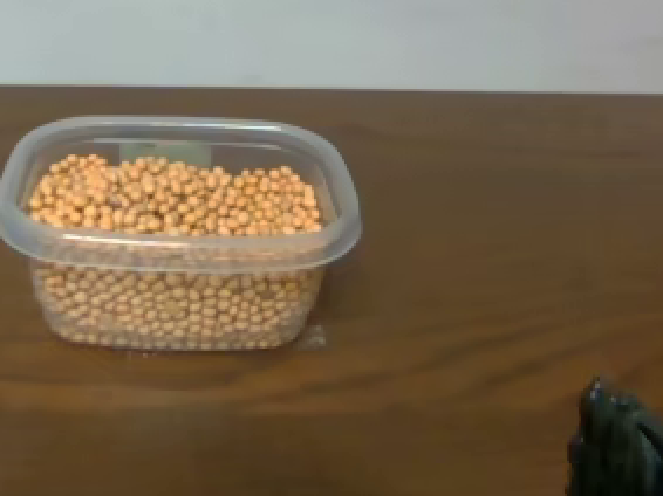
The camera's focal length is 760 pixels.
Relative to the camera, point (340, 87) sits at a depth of 63.2 cm.
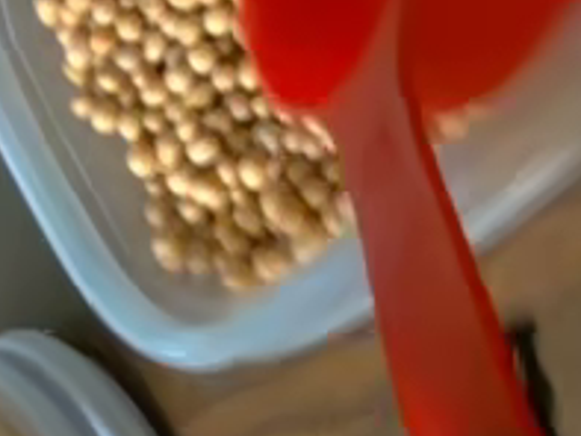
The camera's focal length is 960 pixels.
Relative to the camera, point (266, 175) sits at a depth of 18.1 cm.
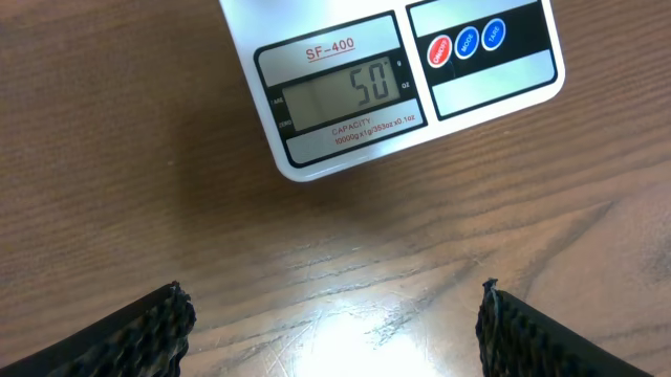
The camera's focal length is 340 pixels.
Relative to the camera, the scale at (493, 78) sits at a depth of 16.4 cm.
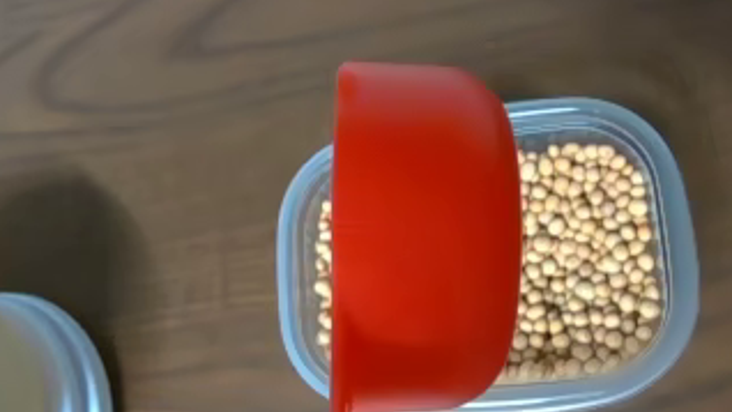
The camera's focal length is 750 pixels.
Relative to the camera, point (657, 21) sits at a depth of 36.1 cm.
